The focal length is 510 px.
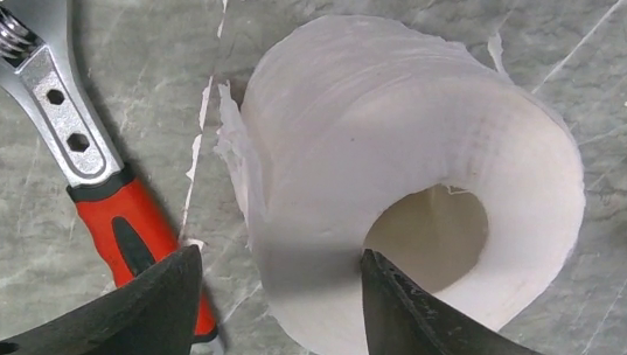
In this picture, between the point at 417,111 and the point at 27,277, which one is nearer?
the point at 417,111

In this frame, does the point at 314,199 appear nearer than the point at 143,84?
Yes

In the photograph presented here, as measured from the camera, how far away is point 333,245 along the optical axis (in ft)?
0.474

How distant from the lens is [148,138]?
0.739ft

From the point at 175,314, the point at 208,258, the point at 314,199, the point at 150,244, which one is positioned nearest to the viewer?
the point at 175,314

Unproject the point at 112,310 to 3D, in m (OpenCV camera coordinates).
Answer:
(-0.038, 0.025, 0.093)

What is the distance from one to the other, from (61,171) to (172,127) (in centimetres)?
5.4

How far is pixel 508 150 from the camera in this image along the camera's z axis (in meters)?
0.141

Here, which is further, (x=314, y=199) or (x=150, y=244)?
(x=150, y=244)

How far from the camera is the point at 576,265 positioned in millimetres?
314

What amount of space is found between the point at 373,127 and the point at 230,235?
0.478ft

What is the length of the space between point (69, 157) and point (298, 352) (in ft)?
0.573

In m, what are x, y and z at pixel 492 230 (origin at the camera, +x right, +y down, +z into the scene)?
(0.054, 0.016, 0.154)

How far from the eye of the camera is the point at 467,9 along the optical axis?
228mm

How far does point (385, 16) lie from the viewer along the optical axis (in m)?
0.222

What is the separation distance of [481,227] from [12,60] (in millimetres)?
180

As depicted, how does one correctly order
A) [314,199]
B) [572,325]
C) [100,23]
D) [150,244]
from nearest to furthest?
[314,199] < [100,23] < [150,244] < [572,325]

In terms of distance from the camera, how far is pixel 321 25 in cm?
20.6

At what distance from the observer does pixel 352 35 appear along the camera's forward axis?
0.589 feet

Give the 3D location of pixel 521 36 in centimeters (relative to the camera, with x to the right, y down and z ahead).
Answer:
(9.6, -6.5, 23.8)

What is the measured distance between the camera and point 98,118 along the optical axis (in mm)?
209

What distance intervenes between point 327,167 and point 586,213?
0.226 metres

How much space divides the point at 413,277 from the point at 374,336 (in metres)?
0.042
